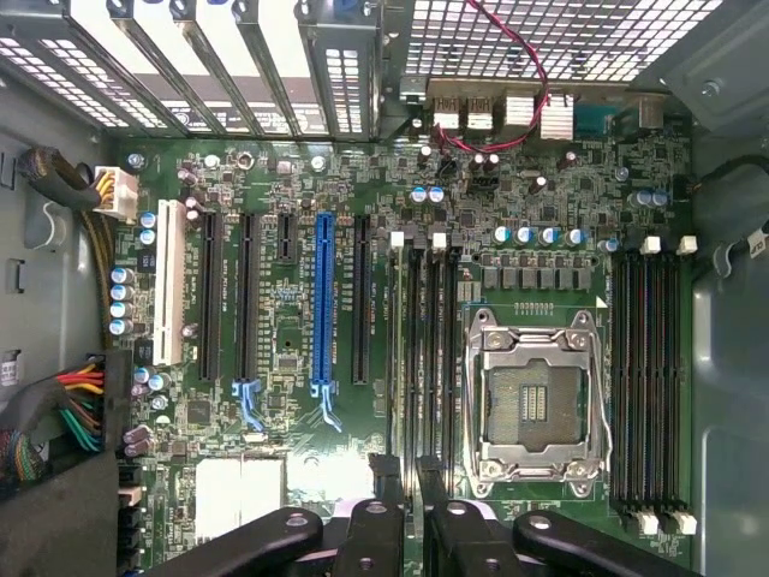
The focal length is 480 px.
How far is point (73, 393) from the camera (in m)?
0.218
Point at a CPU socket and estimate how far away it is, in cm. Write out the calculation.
Pixel: (535, 426)
Endpoints: (536, 327), (536, 480)
Span in the image = 480 - 327 = 153 px
Actual span ≈ 8.3 cm
Depth = focal length · actual span / span in the image = 480 · 8.3 / 153 = 26.0 cm
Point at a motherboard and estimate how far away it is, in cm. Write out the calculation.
Pixel: (340, 303)
Endpoints: (134, 361), (689, 341)
Span in the image = √((689 - 134)² + (361 - 341)²) = 555 px
Actual span ≈ 30.6 cm
Depth = focal length · actual span / span in the image = 480 · 30.6 / 555 = 26.5 cm
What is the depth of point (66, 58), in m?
0.178
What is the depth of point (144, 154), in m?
0.260
